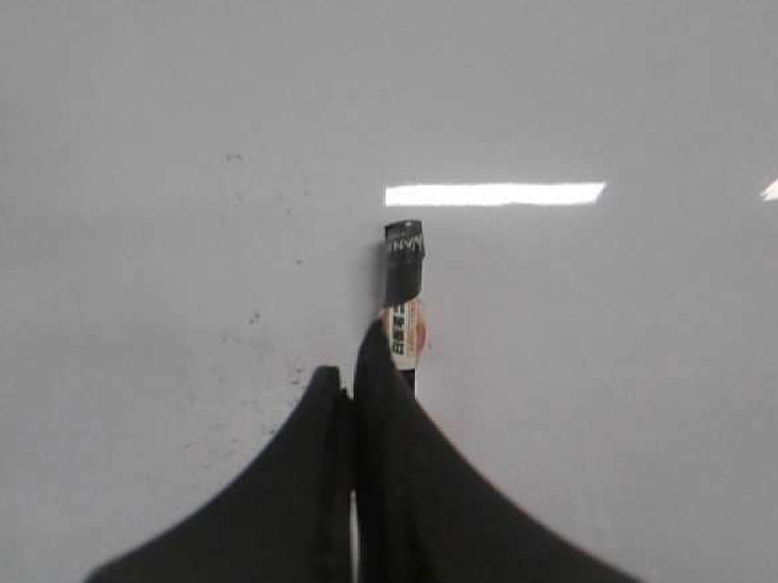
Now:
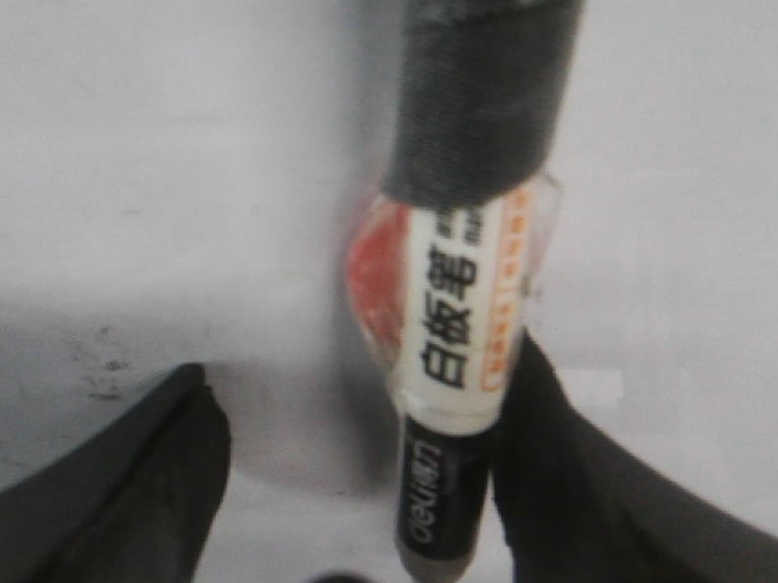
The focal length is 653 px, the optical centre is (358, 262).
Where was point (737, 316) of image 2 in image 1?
[488, 357]
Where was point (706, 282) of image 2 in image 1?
[476, 346]
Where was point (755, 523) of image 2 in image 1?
[519, 442]
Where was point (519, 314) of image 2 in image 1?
[416, 337]
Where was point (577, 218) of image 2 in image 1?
[437, 327]
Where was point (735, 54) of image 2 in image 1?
[467, 286]
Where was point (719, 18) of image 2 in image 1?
[461, 278]
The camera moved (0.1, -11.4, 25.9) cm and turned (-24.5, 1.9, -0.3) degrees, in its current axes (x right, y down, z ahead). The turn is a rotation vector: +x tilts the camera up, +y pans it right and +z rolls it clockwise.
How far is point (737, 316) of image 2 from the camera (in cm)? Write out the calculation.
Match in image 1: (488, 357)
Lens distortion: small
With the camera's turn undone = (488, 357) rotated by (24.5, -1.9, 0.3) degrees = (469, 73)
Disparity in x = 469 - 737 = -268 px
Pixels from centre = 469 - 358 = 111 px
Depth = (focal length * move right - pixels from centre * move ahead) / disparity = (653 * 0.1 - 111 * 25.9) / (-268) = (65.3 - 2874.9) / (-268) = -2809.6 / (-268) = 10.5 cm
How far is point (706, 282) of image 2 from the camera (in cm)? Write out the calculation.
Match in image 1: (476, 346)
Lens distortion: small
With the camera's turn undone = (476, 346) rotated by (24.5, -1.9, 0.3) degrees = (458, 61)
Disparity in x = 458 - 706 = -248 px
Pixels from centre = 458 - 358 = 100 px
Depth = (focal length * move right - pixels from centre * move ahead) / disparity = (653 * 0.1 - 100 * 25.9) / (-248) = (65.3 - 2590) / (-248) = -2524.7 / (-248) = 10.2 cm
